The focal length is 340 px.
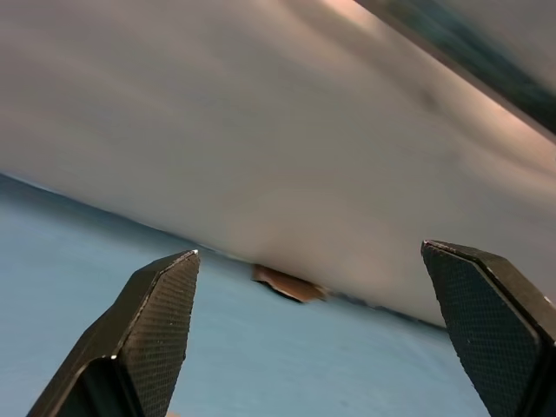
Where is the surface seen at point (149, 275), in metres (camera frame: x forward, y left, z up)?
(0.078, 0.029, -0.015)

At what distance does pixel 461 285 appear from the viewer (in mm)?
84

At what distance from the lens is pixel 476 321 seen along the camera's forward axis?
78 millimetres

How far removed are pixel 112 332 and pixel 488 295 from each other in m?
0.08

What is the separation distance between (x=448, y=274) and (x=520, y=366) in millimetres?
30

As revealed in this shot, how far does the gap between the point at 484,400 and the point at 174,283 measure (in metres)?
0.08

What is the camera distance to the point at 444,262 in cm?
9.4

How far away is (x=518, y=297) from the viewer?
67mm

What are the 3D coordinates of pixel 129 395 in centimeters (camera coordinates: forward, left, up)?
(6.4, 2.8, -3.5)

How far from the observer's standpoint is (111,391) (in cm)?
6.2

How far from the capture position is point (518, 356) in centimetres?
6.4

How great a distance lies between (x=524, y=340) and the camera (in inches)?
2.45

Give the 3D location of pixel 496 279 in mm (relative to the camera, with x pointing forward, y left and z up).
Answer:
(72, -47, -14)

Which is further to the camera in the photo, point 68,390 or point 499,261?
point 499,261

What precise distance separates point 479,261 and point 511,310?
1.5cm

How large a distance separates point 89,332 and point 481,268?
0.276 ft

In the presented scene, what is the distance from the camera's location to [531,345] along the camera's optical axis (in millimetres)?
60

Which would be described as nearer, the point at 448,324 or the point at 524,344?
the point at 524,344

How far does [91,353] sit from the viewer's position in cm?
6.0
